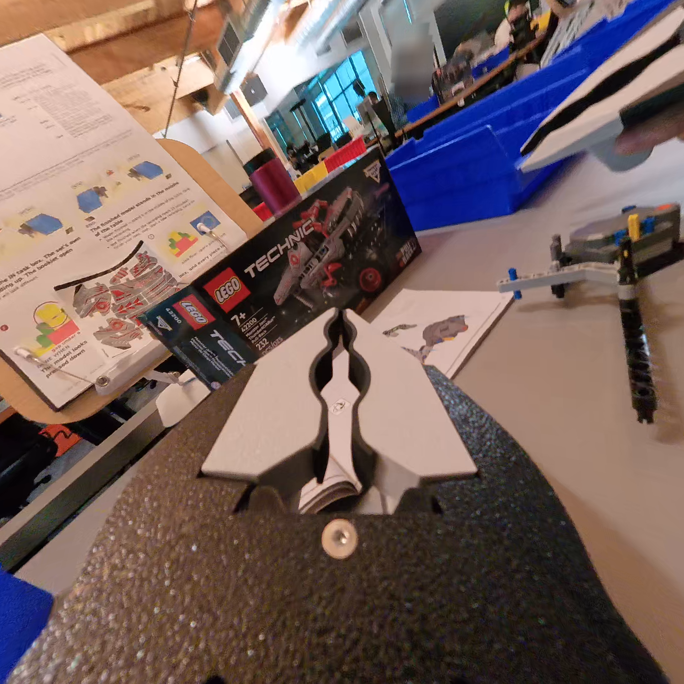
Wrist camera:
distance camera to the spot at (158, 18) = 375 centimetres
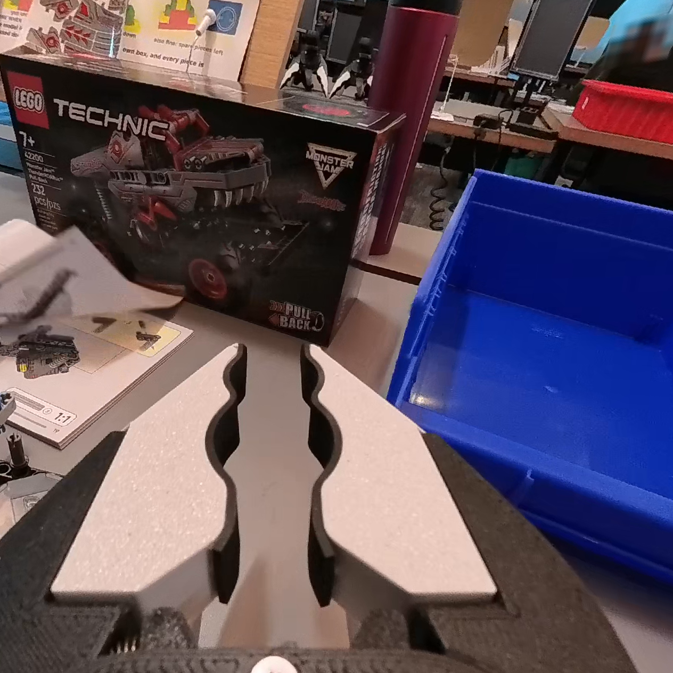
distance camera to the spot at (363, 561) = 6 centimetres
